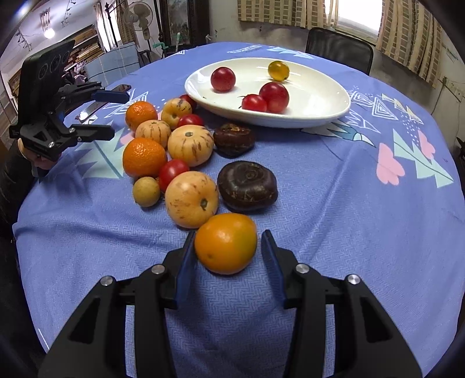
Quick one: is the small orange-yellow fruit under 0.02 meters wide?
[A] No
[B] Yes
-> [A] No
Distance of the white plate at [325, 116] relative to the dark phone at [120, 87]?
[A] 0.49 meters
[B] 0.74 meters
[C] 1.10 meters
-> [A] 0.49 meters
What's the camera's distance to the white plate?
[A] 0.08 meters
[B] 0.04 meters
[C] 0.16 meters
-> [C] 0.16 meters
